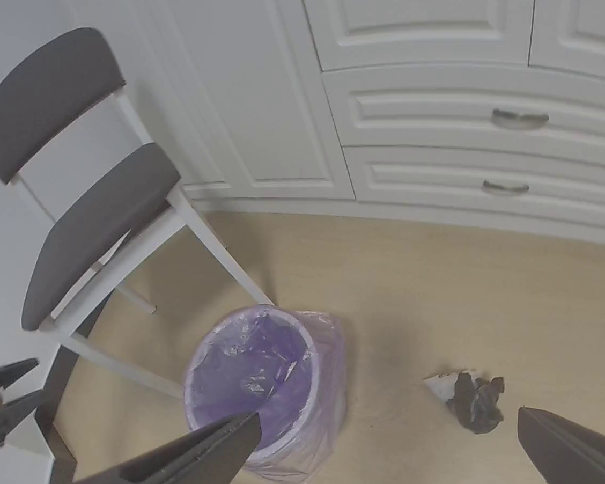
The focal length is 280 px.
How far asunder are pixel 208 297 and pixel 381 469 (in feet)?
2.267

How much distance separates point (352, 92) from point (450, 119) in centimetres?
21.2

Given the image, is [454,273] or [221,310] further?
[221,310]

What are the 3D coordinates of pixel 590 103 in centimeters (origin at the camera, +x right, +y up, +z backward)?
(48.9, 28.0, -30.3)

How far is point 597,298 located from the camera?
0.403 m

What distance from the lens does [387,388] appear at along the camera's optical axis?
1.647 feet

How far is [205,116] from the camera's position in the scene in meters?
0.787

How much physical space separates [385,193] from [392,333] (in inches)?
14.63

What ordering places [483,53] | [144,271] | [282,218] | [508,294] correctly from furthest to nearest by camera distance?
[144,271], [282,218], [508,294], [483,53]

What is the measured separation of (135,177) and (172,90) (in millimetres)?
396

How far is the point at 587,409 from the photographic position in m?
0.286

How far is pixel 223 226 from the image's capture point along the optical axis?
3.629 feet

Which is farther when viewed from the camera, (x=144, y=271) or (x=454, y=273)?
(x=144, y=271)

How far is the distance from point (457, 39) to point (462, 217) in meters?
0.449

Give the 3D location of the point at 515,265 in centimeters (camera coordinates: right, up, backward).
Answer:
(52.5, -4.7, -55.6)

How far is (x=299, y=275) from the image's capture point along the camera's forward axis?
79.8 cm

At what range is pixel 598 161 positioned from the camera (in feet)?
1.160

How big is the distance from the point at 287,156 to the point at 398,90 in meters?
0.362

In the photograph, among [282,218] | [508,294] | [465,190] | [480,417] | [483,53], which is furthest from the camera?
[282,218]

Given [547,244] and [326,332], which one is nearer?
[326,332]

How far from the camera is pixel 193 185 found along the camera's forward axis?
109.3cm

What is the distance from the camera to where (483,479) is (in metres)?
0.311

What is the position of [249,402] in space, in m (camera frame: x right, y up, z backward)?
(-0.111, -0.290, -0.475)
